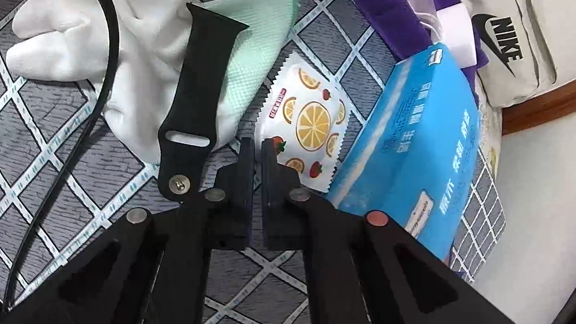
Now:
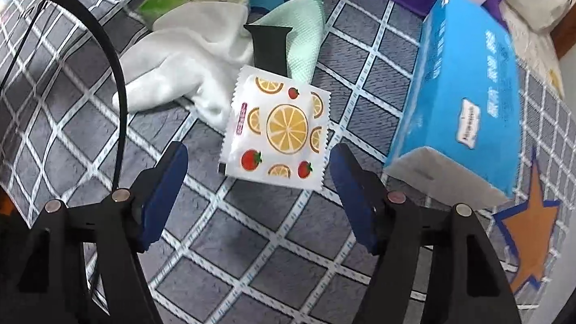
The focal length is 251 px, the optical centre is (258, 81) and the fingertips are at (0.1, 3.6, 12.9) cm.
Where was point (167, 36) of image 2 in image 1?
out of view
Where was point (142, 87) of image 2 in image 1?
[36, 56]
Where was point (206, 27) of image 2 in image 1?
out of view
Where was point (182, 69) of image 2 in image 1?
[88, 46]
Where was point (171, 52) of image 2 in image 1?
[80, 19]
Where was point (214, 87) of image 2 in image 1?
[121, 81]
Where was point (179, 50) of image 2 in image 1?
[91, 18]
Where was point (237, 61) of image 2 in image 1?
[160, 52]
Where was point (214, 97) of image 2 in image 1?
[118, 93]
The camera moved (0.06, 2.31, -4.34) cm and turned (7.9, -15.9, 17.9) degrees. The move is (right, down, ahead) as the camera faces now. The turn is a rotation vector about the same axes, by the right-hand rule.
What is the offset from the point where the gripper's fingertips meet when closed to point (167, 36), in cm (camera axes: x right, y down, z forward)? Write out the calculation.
Match in image 1: out of view, so can't triangulate
Depth ≈ 14.8 cm
Right of the camera ≈ -5.7 cm
Down from the camera ≈ -2.9 cm
From the fingertips = (right, down, depth) - fingertips = (-5.7, -2.9, 14.8) - (0.1, 3.6, 12.9) = (-5.8, -6.5, 1.9) cm
Between the fingers? no
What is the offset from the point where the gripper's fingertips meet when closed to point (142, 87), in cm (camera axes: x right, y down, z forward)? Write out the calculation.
Match in image 1: (36, 56)
Lens distortion: too large to triangulate
Depth ≈ 14.9 cm
Right of the camera ≈ -7.5 cm
Down from the camera ≈ 0.4 cm
From the fingertips = (right, down, depth) - fingertips = (-7.5, 0.4, 14.9) - (0.1, 3.6, 12.9) = (-7.6, -3.2, 2.0) cm
Between the fingers? no
